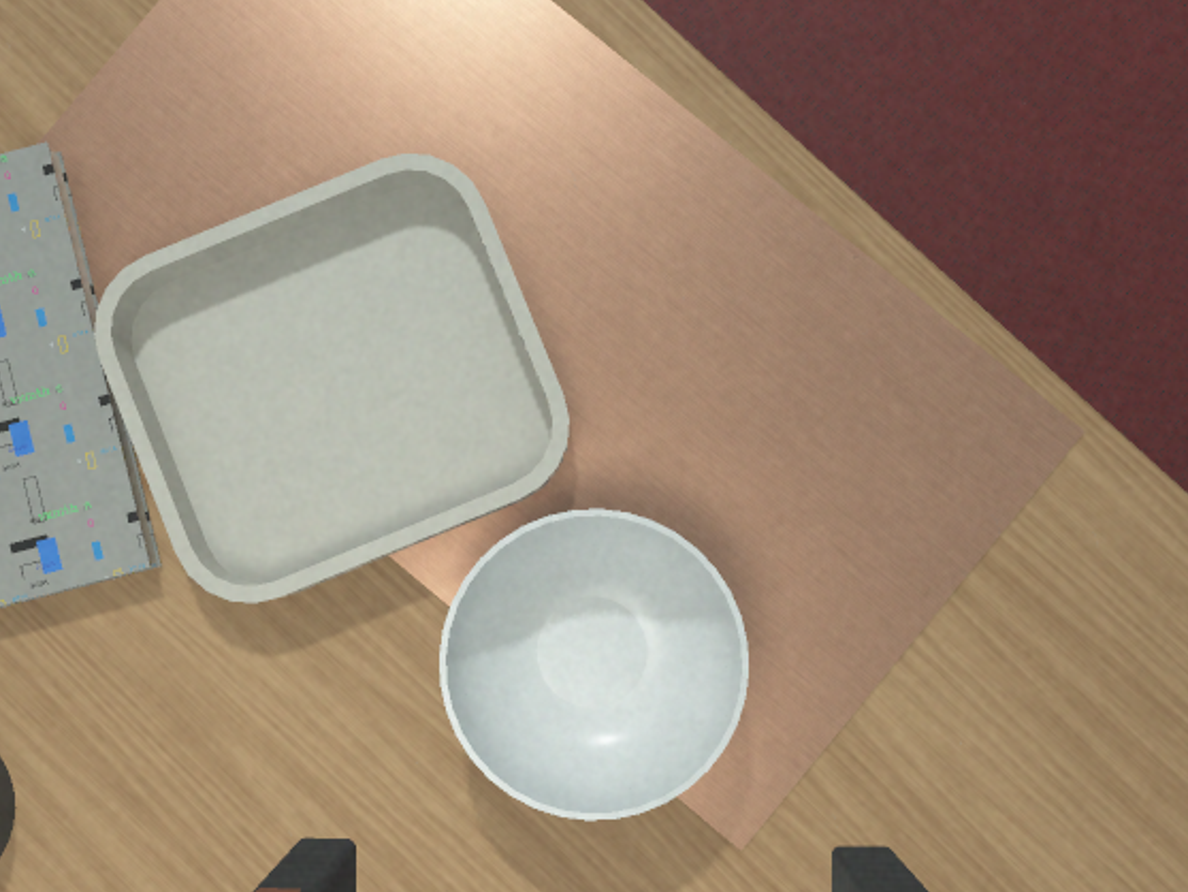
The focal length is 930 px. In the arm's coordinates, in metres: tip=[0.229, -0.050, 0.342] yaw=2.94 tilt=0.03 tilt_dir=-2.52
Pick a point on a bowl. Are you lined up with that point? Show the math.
Bowl: at (594, 664)
Spot straight below the gripper: (580, 634)
Offset right in the picture ≈ 0.006 m
Offset up in the picture ≈ -0.015 m
Picture right, in the arm's axes = (cos(yaw), sin(yaw)) = (cos(2.94), sin(2.94)) = (-0.980, 0.200)
Picture up, in the arm's axes = (-sin(yaw), cos(yaw)) = (-0.200, -0.980)
Move = offset right × picture right + offset up × picture up = 0.006 × (-0.980, 0.200) + (-0.015) × (-0.200, -0.980) = (-0.003, 0.016) m
New position = tip + move = (0.229, -0.050) + (-0.003, 0.016) = (0.226, -0.034) m
Length of the move = √((-0.003)² + 0.016²) = 0.016 m
Lined up (within 0.02 m)? 0.016 < 0.02, so yes
